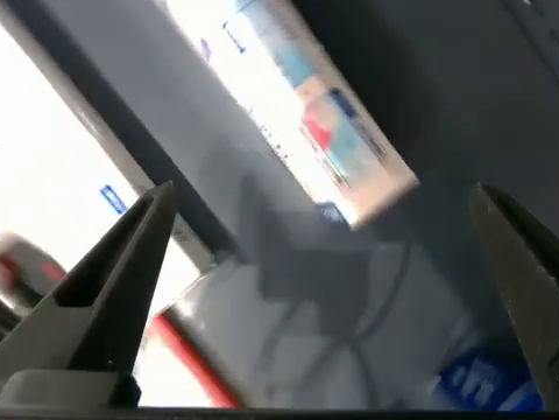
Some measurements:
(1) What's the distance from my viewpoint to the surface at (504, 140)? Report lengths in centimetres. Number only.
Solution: 24.2
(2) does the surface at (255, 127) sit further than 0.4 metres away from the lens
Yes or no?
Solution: no
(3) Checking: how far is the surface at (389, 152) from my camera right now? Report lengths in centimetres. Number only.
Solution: 18.8
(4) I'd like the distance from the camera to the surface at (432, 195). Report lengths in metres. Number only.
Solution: 0.234
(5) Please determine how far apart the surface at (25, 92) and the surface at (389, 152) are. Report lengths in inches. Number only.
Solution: 6.7
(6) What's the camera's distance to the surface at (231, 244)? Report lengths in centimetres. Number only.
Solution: 22.2
